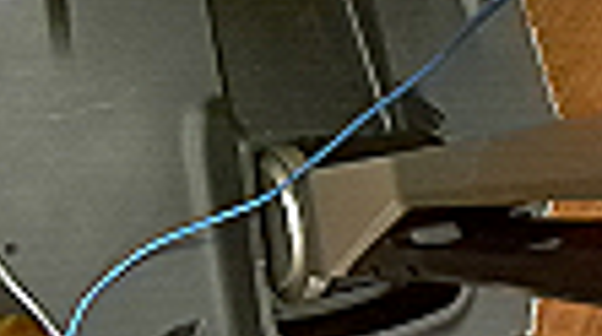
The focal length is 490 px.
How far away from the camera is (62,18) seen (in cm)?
38.8

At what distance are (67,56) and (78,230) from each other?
0.140 m

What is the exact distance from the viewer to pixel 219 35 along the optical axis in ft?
1.563

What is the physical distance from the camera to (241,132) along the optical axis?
40.5 centimetres

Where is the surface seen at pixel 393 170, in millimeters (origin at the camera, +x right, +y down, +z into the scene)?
(51, 1, 279)

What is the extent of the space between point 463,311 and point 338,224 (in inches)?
9.89

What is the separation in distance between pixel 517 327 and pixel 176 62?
1.434 ft

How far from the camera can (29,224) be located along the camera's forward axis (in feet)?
1.173

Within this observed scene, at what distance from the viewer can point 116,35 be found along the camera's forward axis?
0.403 meters

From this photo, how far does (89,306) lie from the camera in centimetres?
35.8

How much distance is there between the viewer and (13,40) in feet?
1.215

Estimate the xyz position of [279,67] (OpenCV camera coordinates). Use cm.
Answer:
(-2.2, -10.2, 49.4)

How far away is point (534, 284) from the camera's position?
0.222 metres

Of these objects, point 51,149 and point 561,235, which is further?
point 51,149

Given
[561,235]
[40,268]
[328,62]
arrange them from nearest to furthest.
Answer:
[561,235] → [40,268] → [328,62]

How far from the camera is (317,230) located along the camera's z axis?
334 mm

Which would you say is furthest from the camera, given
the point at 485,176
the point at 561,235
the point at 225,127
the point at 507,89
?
the point at 507,89

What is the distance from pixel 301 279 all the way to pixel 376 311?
0.150m

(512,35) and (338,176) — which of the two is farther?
(512,35)

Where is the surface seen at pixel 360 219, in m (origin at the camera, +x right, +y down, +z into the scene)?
(0.036, 0.031, 0.304)

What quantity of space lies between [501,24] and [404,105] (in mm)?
194

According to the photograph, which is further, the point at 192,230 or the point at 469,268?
the point at 192,230

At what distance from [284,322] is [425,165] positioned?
249mm
